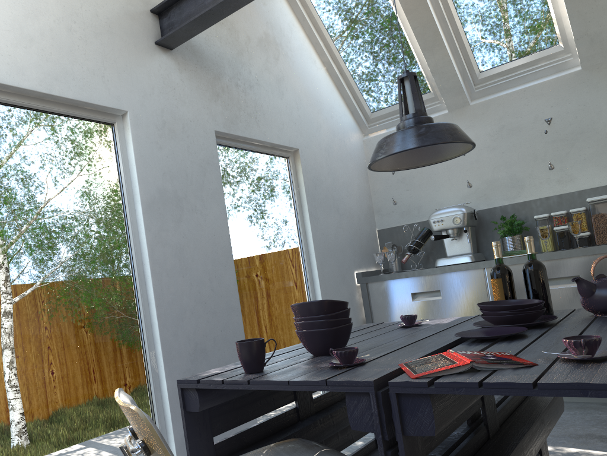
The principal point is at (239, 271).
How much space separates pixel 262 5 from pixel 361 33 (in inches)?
37.1

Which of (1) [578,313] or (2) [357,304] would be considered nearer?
(1) [578,313]

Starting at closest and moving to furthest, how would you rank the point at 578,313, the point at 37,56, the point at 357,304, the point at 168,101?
1. the point at 578,313
2. the point at 37,56
3. the point at 168,101
4. the point at 357,304

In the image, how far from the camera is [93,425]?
2.51 metres

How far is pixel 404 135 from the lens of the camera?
2.01 meters

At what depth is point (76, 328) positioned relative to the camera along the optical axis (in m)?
2.51

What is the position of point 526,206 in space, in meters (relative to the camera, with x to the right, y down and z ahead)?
(2.29, -0.52, 4.13)

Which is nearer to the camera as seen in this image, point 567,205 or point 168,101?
point 168,101

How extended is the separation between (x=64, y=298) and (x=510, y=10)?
12.5 ft

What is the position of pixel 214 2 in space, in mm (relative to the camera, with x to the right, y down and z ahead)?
(-121, -1466, 2817)

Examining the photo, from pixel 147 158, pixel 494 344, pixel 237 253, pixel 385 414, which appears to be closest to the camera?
pixel 385 414

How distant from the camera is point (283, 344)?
3722mm

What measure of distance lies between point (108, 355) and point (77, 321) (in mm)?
245

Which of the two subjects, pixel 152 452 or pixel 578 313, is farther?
pixel 578 313

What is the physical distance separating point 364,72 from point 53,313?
3595 mm

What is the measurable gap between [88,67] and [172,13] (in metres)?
0.70

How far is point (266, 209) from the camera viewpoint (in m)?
3.79

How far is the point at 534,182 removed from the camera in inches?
161

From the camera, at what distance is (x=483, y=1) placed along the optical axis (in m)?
3.88

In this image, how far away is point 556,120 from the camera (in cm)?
397

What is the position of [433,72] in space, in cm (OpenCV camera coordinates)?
(161, -164, 425)

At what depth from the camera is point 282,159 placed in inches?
159

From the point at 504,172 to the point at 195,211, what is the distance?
8.88 ft
